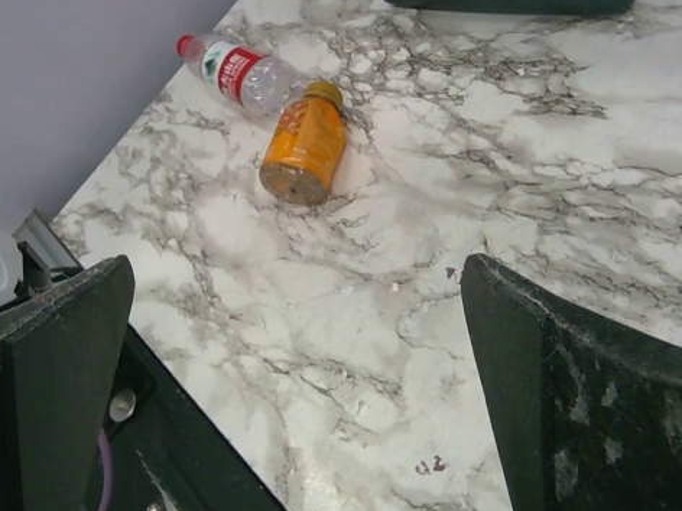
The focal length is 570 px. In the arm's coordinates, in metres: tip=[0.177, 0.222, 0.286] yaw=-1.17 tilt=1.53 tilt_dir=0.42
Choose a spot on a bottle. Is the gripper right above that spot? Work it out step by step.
Bottle: at (307, 145)
Where the gripper would land: (520, 468)
Error right in the image ≈ -0.115 m
Error up in the image ≈ 0.266 m
Image right, in the arm's axes = (cos(yaw), sin(yaw)) = (cos(-1.17), sin(-1.17)) = (0.390, -0.921)
Image up, in the arm's axes = (-sin(yaw), cos(yaw)) = (0.921, 0.390)
Move = error right × image right + error up × image up = -0.115 × (0.390, -0.921) + 0.266 × (0.921, 0.390) = (0.200, 0.210) m
New position = tip + move = (0.177, 0.222) + (0.200, 0.210) = (0.377, 0.432) m
Length of the move = √(0.200² + 0.210²) = 0.290 m
Lined up (within 0.02 m)? 0.290 ≥ 0.02, so no
